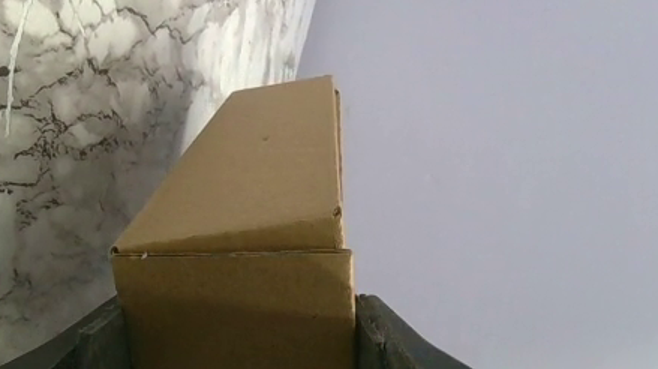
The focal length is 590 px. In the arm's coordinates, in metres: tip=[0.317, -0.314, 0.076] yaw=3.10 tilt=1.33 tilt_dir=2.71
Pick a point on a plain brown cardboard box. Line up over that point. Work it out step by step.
Plain brown cardboard box: pixel (233, 263)
Where the gripper would land: (9, 244)
Gap right in the picture ≈ 0.003 m
Gap up in the picture ≈ 0.028 m (as if seen from straight overhead; perspective puts the point's pixel below the landing spot)
Picture right, in the arm's axes = (cos(yaw), sin(yaw)) = (cos(3.10), sin(3.10)) = (-0.999, 0.042)
Picture up, in the arm's axes = (-sin(yaw), cos(yaw)) = (-0.042, -0.999)
Move = gap right × picture right + gap up × picture up = 0.003 × (-0.999, 0.042) + 0.028 × (-0.042, -0.999) = (-0.004, -0.028) m
New position = tip + move = (0.317, -0.314) + (-0.004, -0.028) = (0.313, -0.342) m
Length of the move = √((-0.004)² + (-0.028)²) = 0.028 m
Lined up to begin with (within 0.02 m)? 0.028 ≥ 0.02, so no
